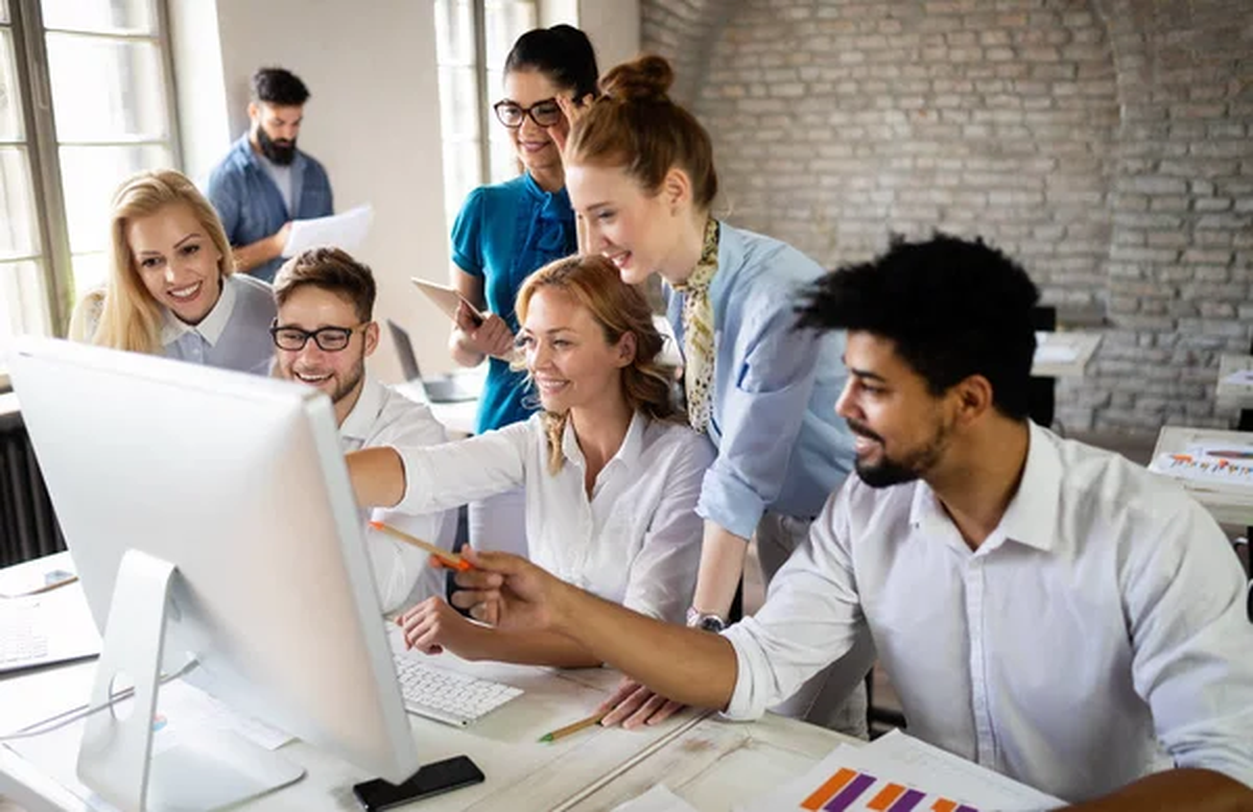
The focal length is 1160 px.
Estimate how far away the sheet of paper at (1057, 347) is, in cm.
428.7
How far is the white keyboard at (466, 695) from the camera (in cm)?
149.7
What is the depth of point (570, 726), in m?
1.411
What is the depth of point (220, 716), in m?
1.475
